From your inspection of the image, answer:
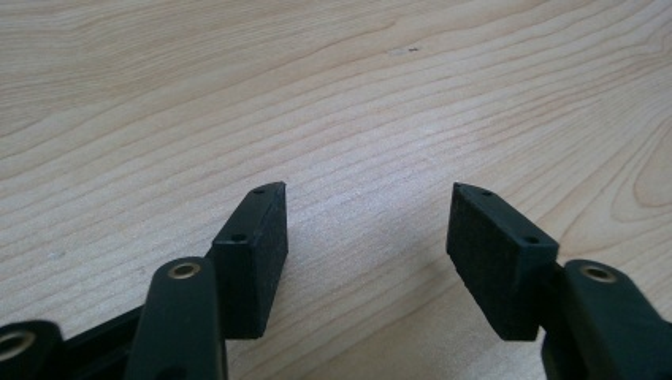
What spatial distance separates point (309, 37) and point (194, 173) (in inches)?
3.43

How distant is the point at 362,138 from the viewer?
13.4cm

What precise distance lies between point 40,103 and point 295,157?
0.097 meters

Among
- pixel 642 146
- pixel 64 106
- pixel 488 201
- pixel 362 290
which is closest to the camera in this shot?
pixel 488 201

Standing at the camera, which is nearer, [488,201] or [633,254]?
[488,201]

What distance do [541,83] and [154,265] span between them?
7.04 inches

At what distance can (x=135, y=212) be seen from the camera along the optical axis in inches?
4.31

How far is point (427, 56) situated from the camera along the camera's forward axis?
162 millimetres

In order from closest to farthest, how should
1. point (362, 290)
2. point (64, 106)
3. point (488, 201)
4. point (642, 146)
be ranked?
1. point (488, 201)
2. point (362, 290)
3. point (64, 106)
4. point (642, 146)

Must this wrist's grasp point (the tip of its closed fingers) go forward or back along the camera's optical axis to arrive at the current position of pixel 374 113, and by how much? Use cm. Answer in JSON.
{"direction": "forward", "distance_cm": 2.9}

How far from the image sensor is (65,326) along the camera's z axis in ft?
0.302

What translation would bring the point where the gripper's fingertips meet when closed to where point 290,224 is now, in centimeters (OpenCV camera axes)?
(-2.5, 0.5, 0.1)

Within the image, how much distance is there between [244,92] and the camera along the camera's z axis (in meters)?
0.139

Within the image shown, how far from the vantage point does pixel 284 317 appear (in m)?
0.098

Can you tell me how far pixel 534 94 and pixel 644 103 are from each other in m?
0.055

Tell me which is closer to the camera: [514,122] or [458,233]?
[458,233]

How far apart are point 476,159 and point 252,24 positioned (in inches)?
4.68

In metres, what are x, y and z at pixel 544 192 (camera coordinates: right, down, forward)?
(0.079, 0.000, 0.130)

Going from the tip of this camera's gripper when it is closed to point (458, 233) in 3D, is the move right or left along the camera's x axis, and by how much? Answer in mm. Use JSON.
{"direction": "right", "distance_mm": 23}

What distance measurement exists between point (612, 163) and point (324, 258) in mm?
127

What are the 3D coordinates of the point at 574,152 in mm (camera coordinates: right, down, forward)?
(99, -16, 141)

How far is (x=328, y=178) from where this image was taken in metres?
0.123

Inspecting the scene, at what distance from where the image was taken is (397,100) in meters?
0.146

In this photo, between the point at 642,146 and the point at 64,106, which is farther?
the point at 642,146

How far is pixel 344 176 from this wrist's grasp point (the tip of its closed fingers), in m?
0.018

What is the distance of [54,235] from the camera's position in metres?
0.103

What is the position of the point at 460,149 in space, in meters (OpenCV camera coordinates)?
(0.049, -0.017, 0.136)
